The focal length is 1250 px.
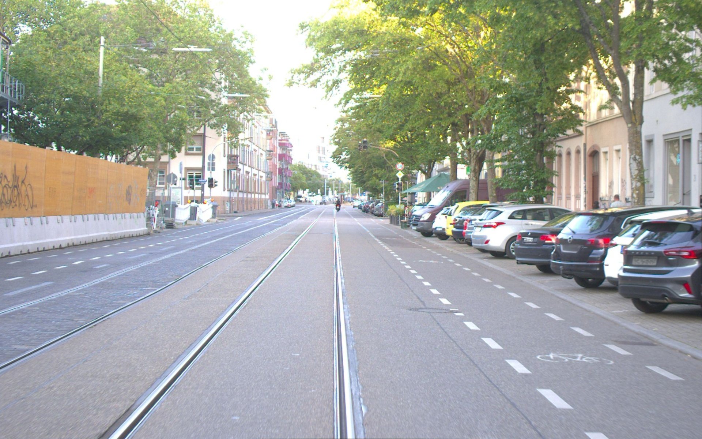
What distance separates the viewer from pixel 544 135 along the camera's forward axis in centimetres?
3782

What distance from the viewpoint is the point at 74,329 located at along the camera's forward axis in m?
15.0

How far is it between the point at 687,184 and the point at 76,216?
19.7 meters

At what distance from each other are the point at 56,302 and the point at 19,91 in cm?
4165

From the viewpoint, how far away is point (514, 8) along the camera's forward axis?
84.6 feet

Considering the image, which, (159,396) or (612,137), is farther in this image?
(612,137)

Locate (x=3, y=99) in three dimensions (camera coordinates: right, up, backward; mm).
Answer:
(-15454, 5139, -56036)

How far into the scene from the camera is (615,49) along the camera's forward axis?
96.0ft

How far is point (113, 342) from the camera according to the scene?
1368cm

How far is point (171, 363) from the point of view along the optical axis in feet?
38.8

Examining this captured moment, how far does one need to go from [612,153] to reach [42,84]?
28388 millimetres

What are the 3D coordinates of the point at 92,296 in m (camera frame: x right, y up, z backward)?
(-4.16, -1.31, -20.33)

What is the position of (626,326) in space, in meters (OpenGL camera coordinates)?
(3.82, -1.53, -17.24)

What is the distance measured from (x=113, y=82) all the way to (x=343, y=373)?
2283 inches

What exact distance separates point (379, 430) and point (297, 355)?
164 inches

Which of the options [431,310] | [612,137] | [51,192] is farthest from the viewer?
[612,137]

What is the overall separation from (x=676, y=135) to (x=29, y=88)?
1412 inches

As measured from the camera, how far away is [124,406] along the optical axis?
9.34 metres

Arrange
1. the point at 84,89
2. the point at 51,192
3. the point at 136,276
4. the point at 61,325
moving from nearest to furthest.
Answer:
the point at 61,325 < the point at 136,276 < the point at 51,192 < the point at 84,89

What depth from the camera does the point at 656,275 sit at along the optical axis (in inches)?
679

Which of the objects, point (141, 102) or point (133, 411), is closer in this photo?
point (133, 411)

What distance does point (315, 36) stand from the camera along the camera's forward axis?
4699 cm

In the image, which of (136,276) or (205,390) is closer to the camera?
(205,390)
